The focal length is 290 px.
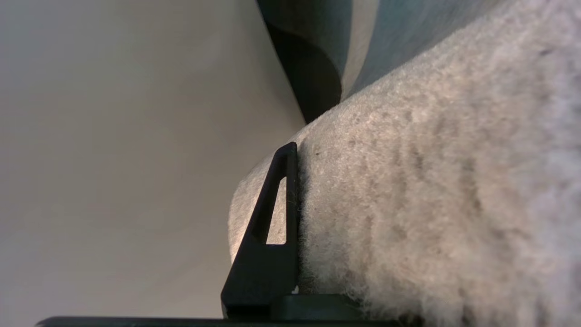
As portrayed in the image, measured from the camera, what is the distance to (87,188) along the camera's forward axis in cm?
22.6

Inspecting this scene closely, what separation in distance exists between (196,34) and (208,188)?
0.518ft

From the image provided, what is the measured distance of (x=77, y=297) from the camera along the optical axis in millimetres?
273

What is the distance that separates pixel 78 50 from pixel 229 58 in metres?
0.113

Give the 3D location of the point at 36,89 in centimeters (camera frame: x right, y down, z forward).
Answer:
(-15.4, -4.5, 17.4)

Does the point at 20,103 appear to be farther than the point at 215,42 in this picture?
No

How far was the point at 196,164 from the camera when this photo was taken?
291 mm

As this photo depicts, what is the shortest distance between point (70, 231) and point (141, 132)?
100 mm

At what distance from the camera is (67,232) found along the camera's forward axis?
0.234 metres

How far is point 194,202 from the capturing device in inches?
12.37

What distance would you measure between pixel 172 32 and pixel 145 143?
0.299 ft

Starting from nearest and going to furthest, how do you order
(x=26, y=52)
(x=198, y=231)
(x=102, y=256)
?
(x=26, y=52), (x=102, y=256), (x=198, y=231)

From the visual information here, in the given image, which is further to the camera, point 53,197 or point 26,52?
point 53,197

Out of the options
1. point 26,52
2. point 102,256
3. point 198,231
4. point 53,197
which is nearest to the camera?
point 26,52

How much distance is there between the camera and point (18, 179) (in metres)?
0.192

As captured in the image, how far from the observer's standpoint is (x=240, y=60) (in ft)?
0.875

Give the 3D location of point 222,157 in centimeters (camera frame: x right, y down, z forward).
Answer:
(-7.4, -0.8, 30.9)

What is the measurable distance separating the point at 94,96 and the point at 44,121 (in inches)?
1.29

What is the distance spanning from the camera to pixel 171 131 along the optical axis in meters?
0.252

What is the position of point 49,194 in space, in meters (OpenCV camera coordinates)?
(-0.176, 0.022, 0.209)

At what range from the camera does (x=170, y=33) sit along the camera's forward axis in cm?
21.1

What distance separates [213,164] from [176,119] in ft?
0.230

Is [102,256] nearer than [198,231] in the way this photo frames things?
Yes
